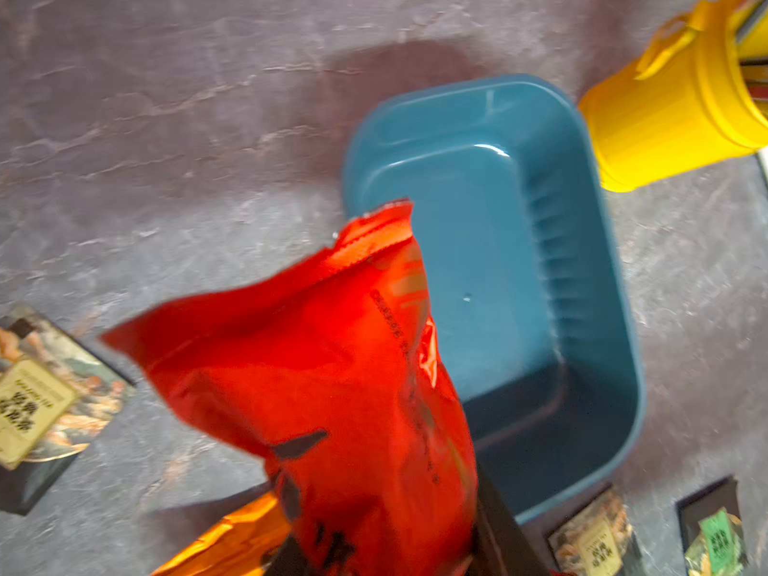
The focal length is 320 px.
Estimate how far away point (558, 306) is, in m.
0.266
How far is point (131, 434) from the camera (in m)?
0.203
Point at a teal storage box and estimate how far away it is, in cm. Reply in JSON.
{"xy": [480, 149], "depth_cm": 25.3}
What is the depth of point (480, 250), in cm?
25.6
